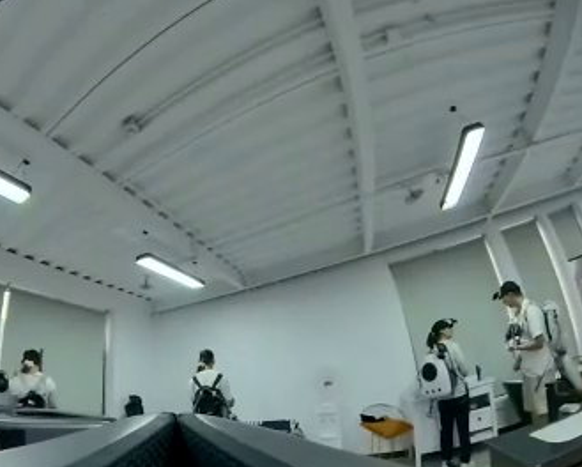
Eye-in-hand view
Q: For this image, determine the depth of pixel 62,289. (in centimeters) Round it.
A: 250
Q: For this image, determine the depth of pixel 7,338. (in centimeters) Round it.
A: 166
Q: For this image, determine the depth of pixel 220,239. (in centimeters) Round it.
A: 298
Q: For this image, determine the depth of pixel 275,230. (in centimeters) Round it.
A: 312
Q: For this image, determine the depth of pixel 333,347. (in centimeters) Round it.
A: 344
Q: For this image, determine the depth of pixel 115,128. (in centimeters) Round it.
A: 145
